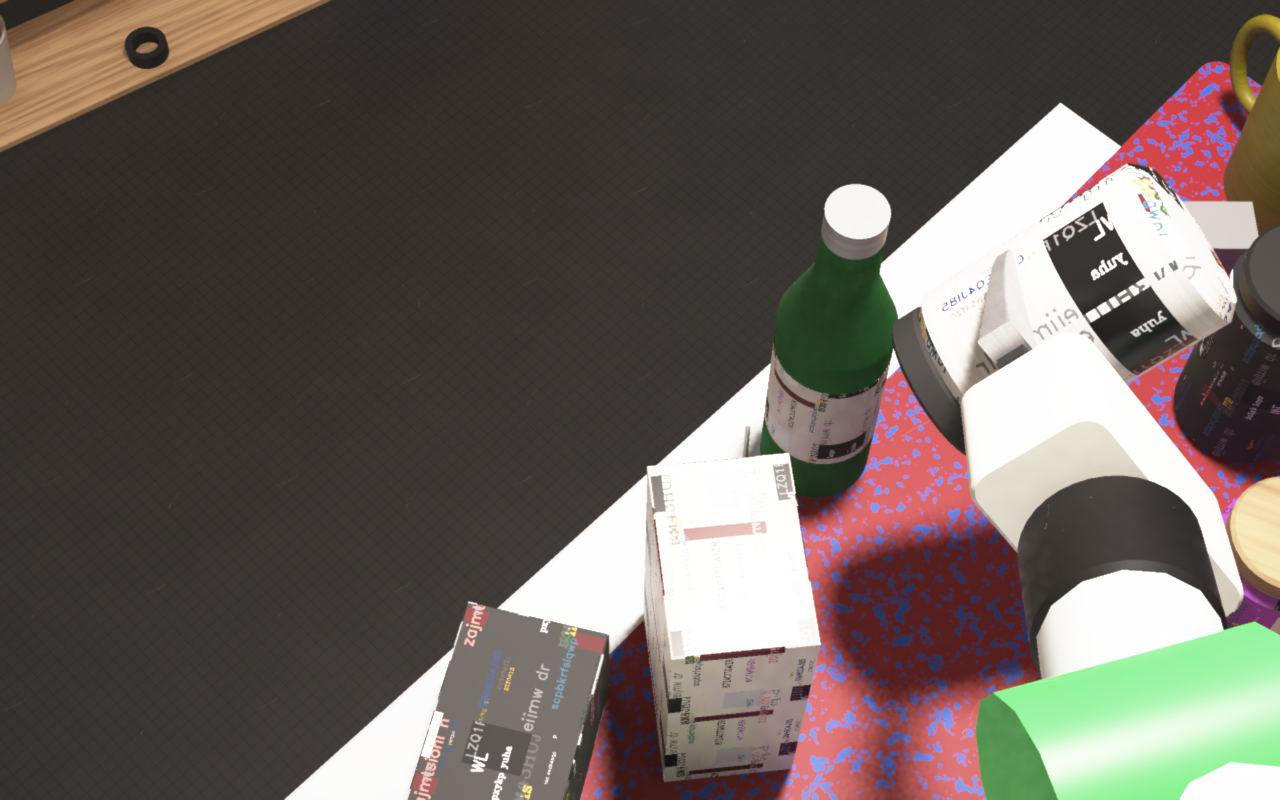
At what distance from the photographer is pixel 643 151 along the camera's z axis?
2331mm

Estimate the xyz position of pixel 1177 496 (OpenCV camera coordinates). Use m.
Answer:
(0.193, 0.035, 0.714)

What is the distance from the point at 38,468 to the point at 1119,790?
5.657 feet

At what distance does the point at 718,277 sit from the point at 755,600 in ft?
4.549

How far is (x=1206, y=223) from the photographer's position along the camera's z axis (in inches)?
44.42

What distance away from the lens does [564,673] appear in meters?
0.960

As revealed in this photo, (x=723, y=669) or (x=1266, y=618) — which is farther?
(x=1266, y=618)

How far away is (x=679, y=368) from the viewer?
218.8cm

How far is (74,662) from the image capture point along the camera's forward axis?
2.013 meters

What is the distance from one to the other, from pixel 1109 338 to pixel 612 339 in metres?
1.388

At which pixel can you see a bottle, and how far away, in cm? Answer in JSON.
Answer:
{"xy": [833, 349], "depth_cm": 96.2}

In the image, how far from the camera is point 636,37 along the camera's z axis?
2414mm

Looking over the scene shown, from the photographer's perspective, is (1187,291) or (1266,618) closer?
(1187,291)

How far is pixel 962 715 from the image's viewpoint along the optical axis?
1.030 meters

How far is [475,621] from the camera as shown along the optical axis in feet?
3.193

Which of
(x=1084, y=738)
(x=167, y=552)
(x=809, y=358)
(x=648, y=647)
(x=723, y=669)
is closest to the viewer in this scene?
(x=1084, y=738)

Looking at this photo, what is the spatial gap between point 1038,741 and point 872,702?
0.444 m

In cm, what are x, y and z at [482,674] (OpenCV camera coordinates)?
(-7.6, 13.2, 96.0)
